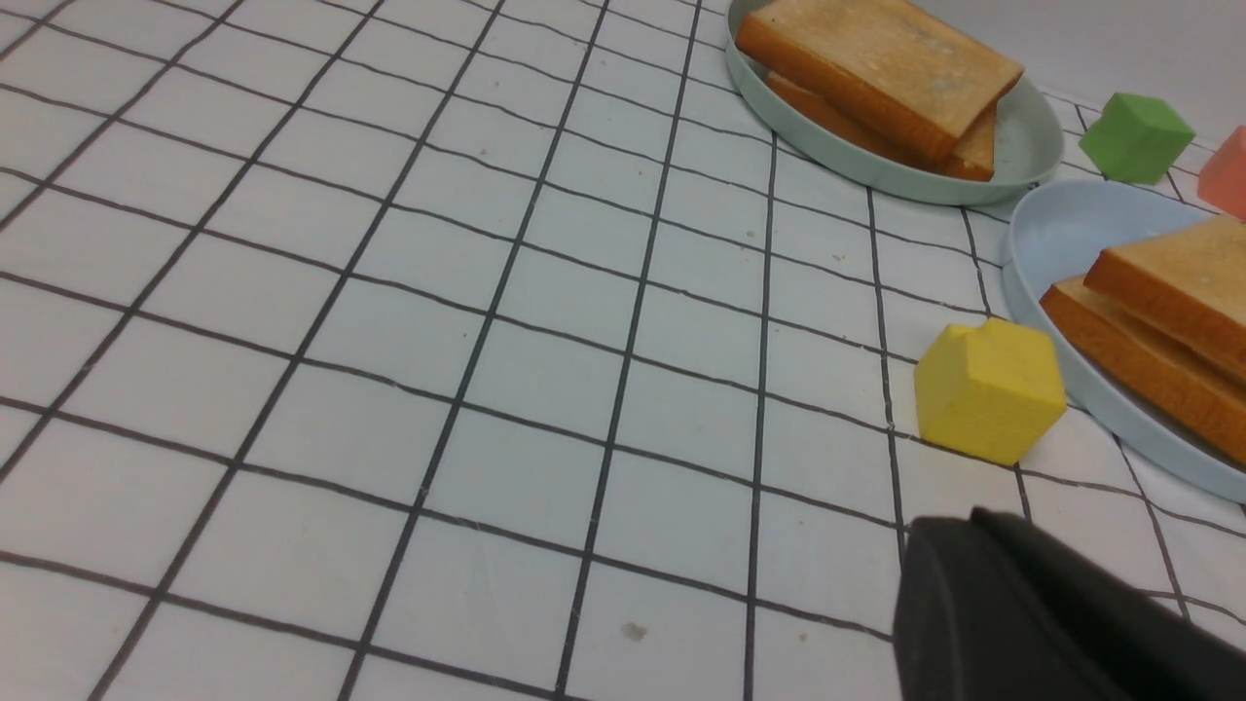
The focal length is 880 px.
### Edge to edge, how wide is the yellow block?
Probably around 2.0 inches.

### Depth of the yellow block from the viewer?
I'd estimate 11.3 inches.

